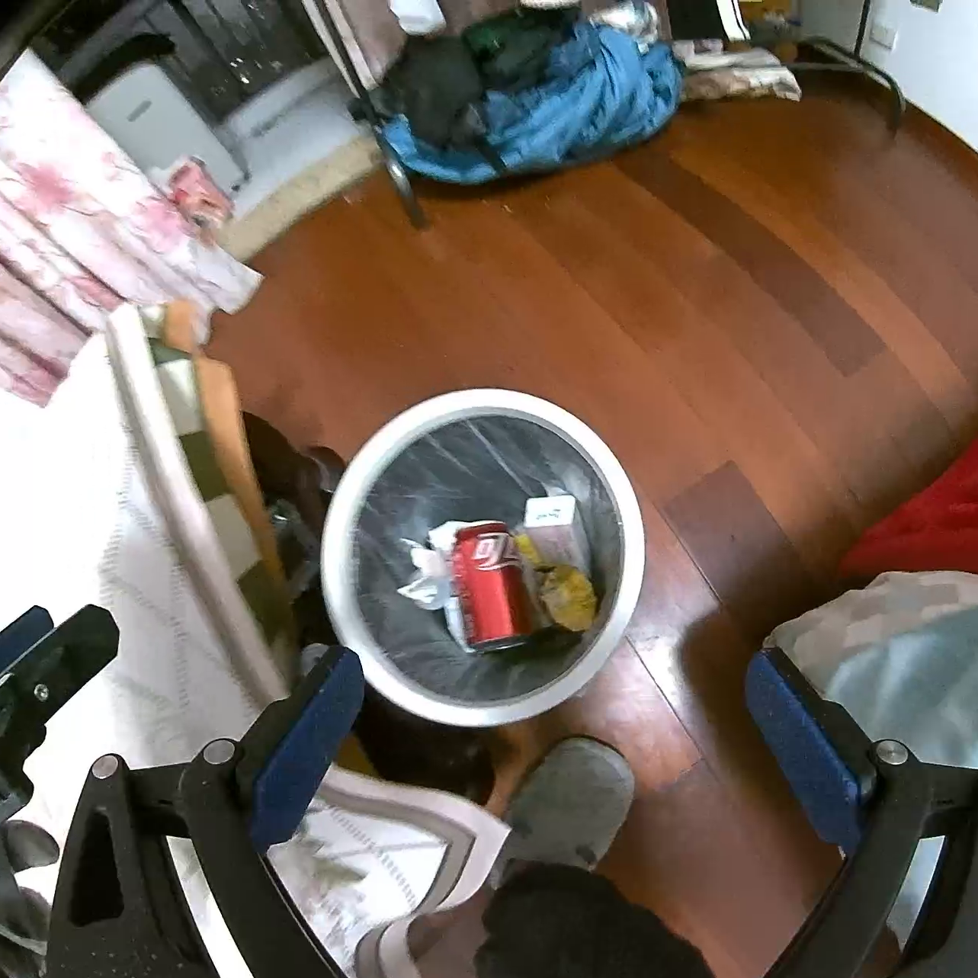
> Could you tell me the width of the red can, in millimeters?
61 millimetres
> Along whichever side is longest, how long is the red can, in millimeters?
111 millimetres
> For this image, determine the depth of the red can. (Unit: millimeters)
402 millimetres
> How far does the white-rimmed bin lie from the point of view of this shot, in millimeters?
408 millimetres
